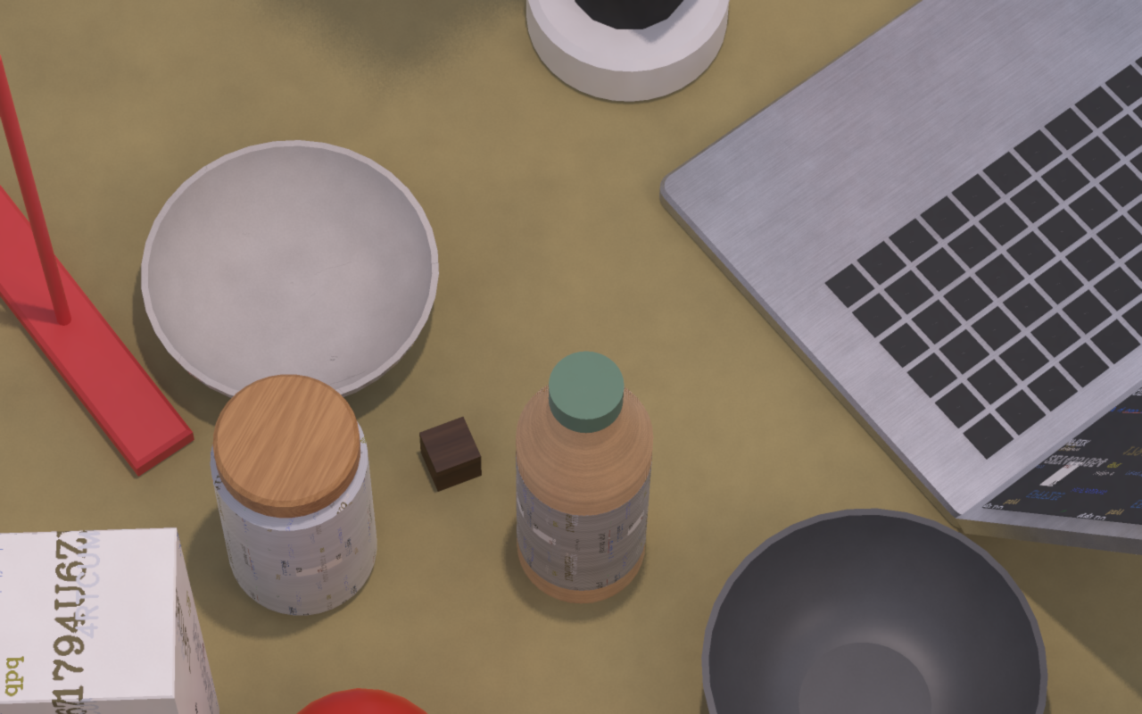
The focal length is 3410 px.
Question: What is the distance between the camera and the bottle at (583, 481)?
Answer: 138 cm

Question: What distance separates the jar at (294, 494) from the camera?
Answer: 138 cm

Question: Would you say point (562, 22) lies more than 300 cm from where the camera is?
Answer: no

